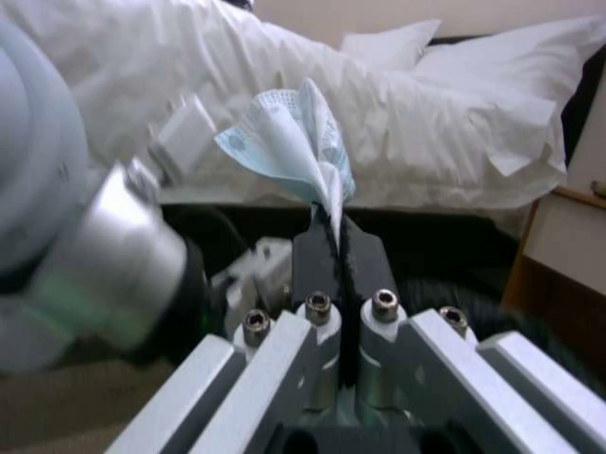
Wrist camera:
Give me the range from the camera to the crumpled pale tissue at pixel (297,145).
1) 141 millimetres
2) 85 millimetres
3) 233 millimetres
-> 1
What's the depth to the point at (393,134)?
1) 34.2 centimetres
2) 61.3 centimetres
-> 2
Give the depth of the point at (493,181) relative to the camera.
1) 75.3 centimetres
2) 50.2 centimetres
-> 1
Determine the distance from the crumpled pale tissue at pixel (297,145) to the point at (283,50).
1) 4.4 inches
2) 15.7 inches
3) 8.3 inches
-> 2
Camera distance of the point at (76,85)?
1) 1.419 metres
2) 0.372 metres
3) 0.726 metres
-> 2
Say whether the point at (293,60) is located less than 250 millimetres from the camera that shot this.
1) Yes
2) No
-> 2
